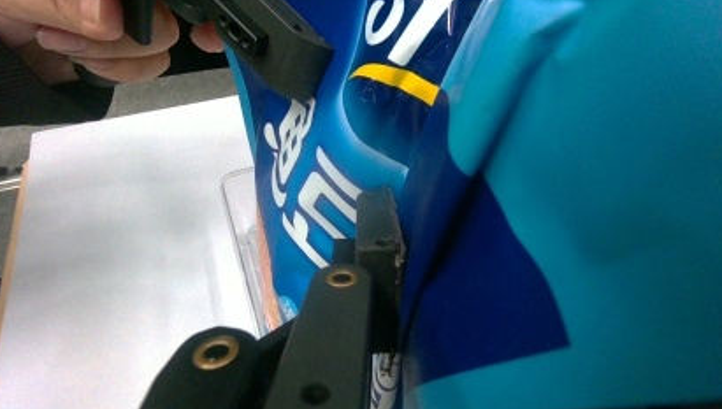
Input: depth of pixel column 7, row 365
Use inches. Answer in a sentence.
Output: Pixel column 7, row 365 appears at a camera distance of 10.8 in.
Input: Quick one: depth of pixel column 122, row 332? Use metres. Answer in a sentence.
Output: The range from the camera to pixel column 122, row 332 is 0.291 m.
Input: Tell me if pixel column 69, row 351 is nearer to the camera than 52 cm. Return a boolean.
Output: true
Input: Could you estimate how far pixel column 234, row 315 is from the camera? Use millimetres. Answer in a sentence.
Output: Seen from the camera, pixel column 234, row 315 lies at a depth of 302 mm.
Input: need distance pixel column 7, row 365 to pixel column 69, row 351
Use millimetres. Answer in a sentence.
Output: Between pixel column 7, row 365 and pixel column 69, row 351, the distance is 40 mm.
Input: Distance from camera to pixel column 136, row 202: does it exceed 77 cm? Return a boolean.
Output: false
